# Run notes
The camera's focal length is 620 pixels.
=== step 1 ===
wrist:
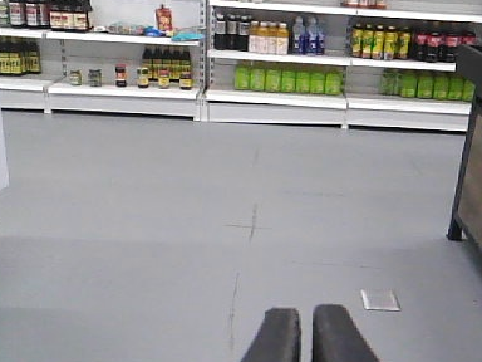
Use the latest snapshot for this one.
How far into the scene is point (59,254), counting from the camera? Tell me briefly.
The depth is 2.25 m.
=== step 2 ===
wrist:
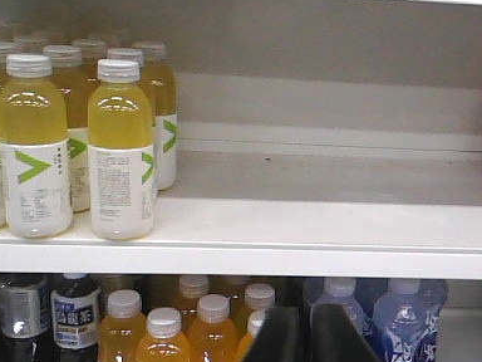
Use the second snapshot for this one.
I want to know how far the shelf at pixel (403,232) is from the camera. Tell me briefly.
0.73 m.
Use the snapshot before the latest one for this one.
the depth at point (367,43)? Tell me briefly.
It's 3.92 m away.
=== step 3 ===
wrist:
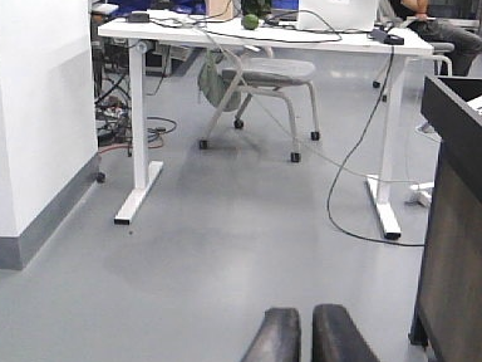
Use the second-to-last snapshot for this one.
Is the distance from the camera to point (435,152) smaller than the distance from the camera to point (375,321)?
No.
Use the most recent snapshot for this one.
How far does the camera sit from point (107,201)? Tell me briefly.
Roughly 2.73 m from the viewpoint.
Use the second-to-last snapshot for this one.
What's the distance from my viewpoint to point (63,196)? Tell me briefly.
It's 0.67 m away.
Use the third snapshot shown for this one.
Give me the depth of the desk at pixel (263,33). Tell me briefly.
Looks like 2.36 m.
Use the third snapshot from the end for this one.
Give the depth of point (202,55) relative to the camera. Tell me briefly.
Somewhere near 4.14 m.
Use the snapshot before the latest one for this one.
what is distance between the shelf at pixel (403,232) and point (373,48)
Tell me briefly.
0.32 m or so.
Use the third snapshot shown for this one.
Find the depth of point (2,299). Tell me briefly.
About 1.98 m from the camera.
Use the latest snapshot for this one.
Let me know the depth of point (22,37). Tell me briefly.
Looks like 2.11 m.
